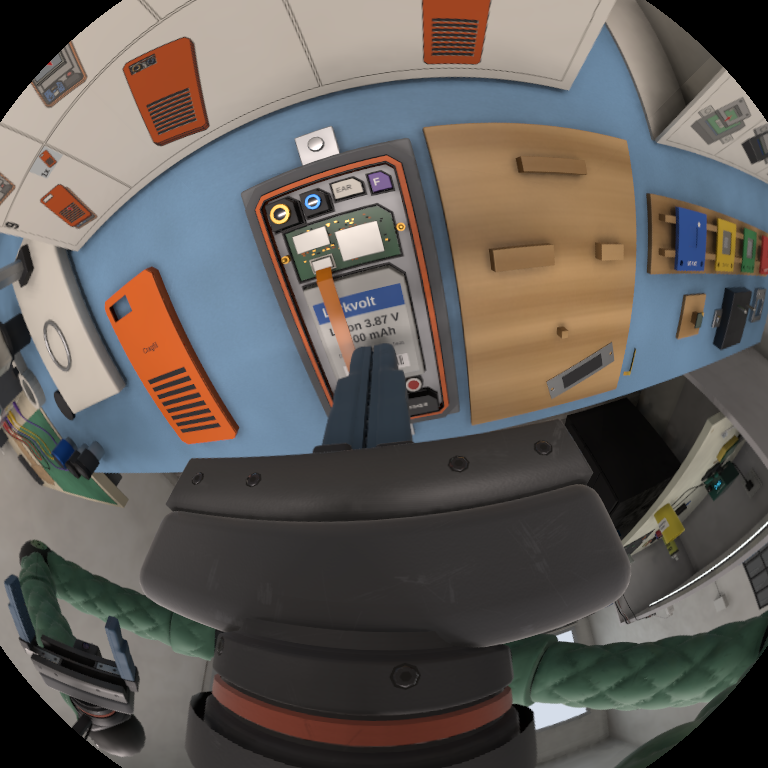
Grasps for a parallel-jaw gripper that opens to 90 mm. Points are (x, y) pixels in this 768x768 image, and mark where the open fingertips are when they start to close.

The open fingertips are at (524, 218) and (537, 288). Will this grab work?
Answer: Yes

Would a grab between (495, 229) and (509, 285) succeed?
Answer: Yes

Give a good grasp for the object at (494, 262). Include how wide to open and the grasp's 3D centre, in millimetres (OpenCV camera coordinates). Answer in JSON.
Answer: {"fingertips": [[517, 228], [523, 282]], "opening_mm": 37, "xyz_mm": [88, -82, 151]}

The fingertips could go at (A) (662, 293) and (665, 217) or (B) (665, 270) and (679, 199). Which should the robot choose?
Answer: B

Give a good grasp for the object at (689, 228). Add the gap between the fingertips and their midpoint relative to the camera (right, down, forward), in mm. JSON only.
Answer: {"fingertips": [[677, 278], [678, 195]], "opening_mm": 78, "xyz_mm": [260, -128, 120]}

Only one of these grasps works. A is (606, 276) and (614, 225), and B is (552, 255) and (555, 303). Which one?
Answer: A

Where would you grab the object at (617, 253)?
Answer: [[606, 227], [606, 272]]

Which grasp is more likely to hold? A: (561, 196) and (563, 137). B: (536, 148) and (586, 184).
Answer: A

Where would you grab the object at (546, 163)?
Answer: [[546, 142], [554, 189]]

